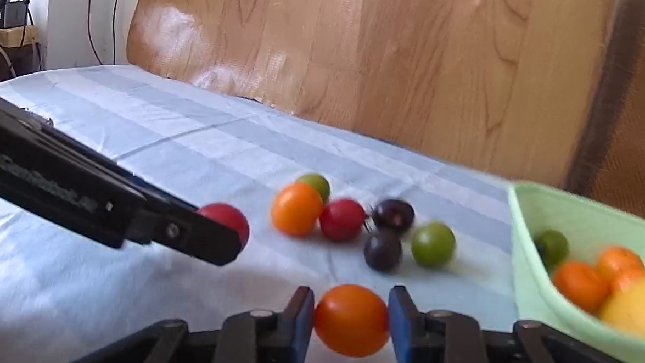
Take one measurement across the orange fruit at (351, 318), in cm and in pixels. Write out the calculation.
Real span ≈ 2.5 cm
Endpoints: (351, 284), (351, 357)
Span in the image = 357 − 284 = 73 px
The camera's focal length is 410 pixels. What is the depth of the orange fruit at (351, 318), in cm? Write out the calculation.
Depth = focal length × real span / span in the image = 410 × 2.5 / 73 = 14.0 cm
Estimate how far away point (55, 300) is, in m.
0.16
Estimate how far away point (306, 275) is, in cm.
22.4
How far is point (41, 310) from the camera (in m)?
0.15
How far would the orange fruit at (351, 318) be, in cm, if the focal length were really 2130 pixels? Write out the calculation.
Depth = focal length × real span / span in the image = 2130 × 2.5 / 73 = 72.9 cm
